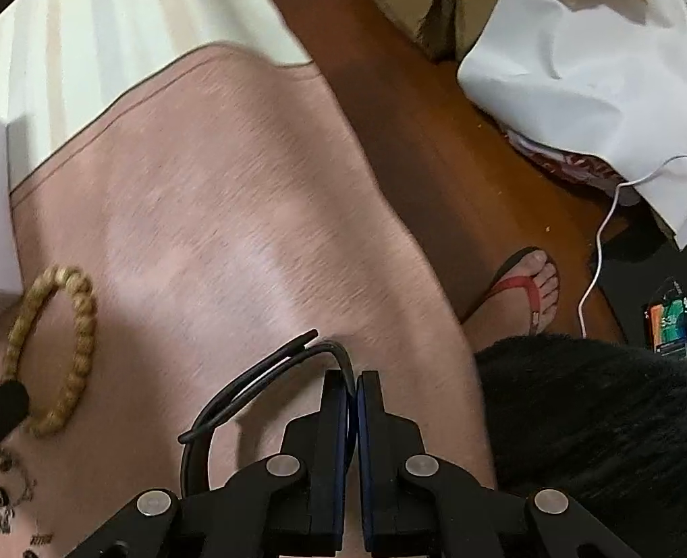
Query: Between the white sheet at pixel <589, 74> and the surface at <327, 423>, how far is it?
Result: 51.0cm
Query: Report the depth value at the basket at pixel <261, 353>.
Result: can't see any basket
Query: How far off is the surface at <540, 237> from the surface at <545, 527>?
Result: 55.7cm
